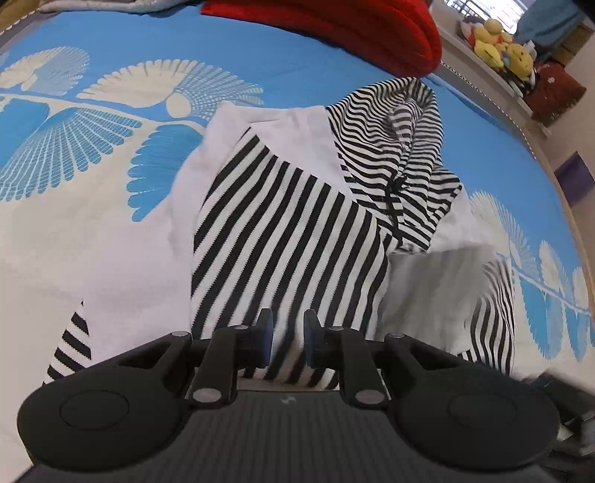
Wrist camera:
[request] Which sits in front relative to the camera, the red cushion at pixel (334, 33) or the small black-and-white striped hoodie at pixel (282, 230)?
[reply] The small black-and-white striped hoodie
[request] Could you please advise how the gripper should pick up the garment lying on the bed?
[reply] Pinch a fabric fold gently.
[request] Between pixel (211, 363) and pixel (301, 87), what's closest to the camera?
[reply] Pixel (211, 363)
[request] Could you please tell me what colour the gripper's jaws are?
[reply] The gripper's jaws are black.
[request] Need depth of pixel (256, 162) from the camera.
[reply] 25.1 centimeters
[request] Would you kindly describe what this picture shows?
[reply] A black gripper is held over a garment with striped and plain white parts, spread out on a bed with a patterned sheet, with a folded red item and some soft toys in the background.
